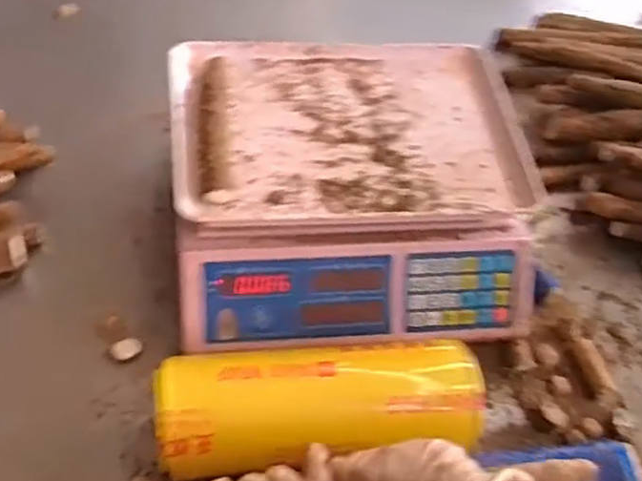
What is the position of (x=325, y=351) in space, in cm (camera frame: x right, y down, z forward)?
(0.4, 9.4, 63.7)

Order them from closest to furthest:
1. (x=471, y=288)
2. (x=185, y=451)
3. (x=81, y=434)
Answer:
(x=185, y=451) < (x=81, y=434) < (x=471, y=288)

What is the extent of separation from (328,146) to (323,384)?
24.5 centimetres

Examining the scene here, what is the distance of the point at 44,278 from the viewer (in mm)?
773

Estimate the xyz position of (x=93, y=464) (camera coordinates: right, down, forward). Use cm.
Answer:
(-19.8, 19.5, 64.5)

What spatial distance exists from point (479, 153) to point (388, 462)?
392mm

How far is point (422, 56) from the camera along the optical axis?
860mm

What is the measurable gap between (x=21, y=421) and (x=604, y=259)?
25.80 inches

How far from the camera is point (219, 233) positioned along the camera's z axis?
0.679 metres

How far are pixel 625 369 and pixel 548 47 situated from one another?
46.9 cm

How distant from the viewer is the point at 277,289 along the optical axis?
2.296ft

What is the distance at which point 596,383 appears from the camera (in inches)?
29.93

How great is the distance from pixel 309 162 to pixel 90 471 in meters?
0.345

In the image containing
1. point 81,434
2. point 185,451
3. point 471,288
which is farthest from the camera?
point 471,288

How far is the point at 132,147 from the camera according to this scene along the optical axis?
894 millimetres

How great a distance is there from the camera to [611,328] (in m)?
0.832

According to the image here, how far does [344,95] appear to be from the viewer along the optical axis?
79.9 centimetres

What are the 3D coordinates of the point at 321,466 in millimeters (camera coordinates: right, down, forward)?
(0, 156, 518)

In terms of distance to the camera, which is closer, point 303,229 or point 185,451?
point 185,451

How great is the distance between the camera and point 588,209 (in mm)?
909

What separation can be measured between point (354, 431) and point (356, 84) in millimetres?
381

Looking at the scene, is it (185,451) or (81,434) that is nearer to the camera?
(185,451)
